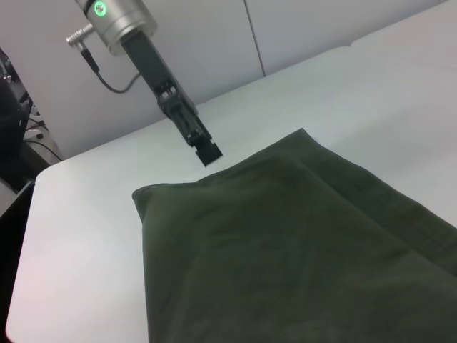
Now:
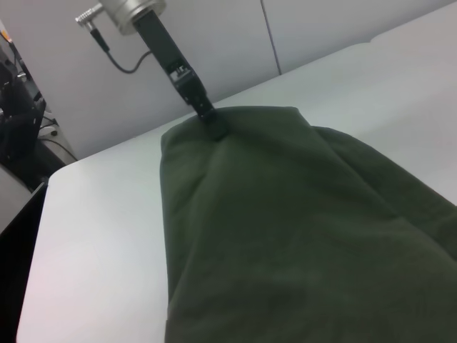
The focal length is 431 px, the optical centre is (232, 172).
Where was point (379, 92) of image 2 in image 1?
[359, 93]
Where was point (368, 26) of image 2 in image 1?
[350, 29]
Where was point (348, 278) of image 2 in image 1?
[327, 267]
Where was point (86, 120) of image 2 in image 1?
[72, 120]
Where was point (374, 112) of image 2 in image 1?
[354, 112]
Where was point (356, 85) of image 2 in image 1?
[337, 86]
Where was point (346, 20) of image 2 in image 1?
[328, 23]
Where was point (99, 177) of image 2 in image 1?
[86, 177]
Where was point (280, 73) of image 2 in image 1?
[264, 74]
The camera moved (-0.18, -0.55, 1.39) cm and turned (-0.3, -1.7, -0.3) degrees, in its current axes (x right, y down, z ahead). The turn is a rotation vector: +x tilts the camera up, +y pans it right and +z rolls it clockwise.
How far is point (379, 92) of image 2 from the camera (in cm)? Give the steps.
Match in image 1: (359, 93)
Lens distortion: small
Without the rotation = (359, 93) rotated by (0.3, 1.7, 0.3) degrees = (374, 91)
Disparity in x = 374 - 379 = -5 px, too small to triangulate
Depth: about 58.7 cm
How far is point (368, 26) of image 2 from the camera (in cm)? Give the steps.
Match in image 1: (350, 29)
Lens distortion: small
Without the rotation = (350, 29) rotated by (0.3, 1.7, 0.3) degrees = (365, 26)
Disparity in x = 365 - 368 = -3 px, too small to triangulate
Depth: about 81.4 cm
